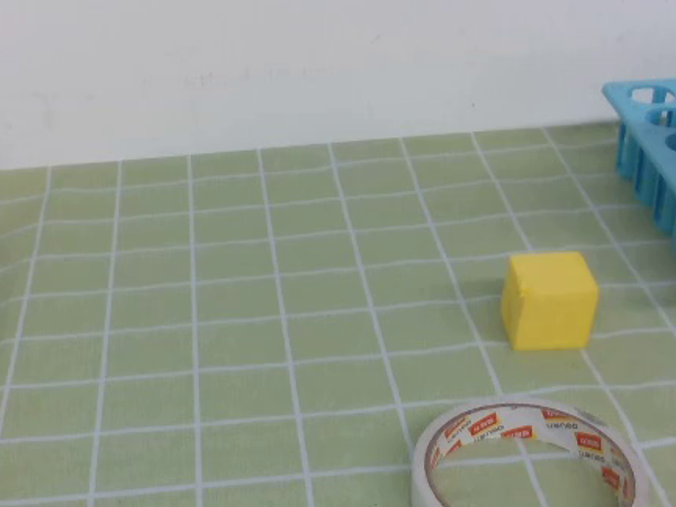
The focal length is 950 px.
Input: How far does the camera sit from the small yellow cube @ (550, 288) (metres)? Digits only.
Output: 0.488
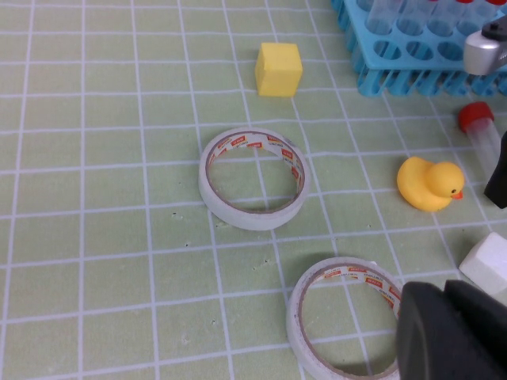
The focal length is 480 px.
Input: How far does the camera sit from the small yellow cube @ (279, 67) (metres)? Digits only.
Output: 0.468
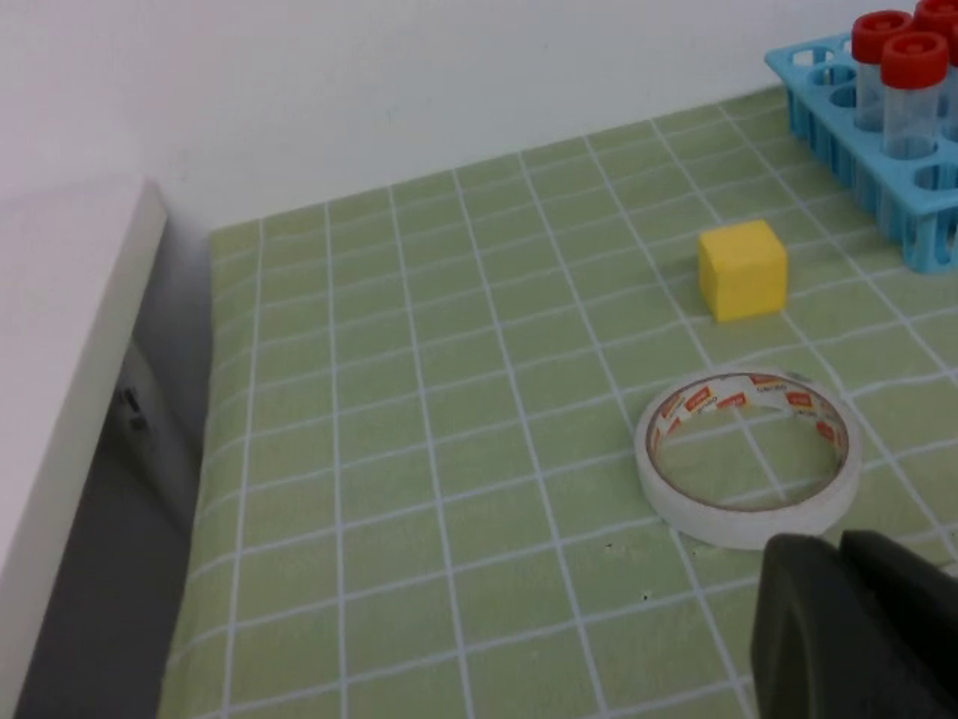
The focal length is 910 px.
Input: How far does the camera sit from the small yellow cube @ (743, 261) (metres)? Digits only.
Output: 0.488
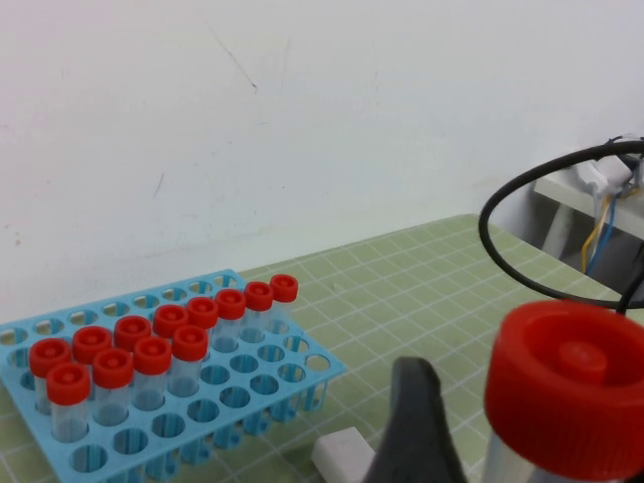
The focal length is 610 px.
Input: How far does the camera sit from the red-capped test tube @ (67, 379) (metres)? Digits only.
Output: 0.477
